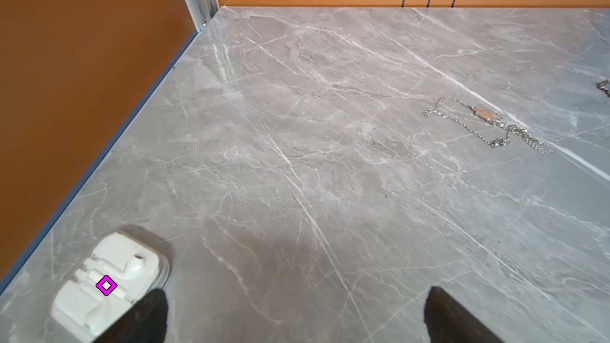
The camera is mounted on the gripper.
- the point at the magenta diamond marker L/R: left
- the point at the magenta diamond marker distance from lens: 0.176 metres
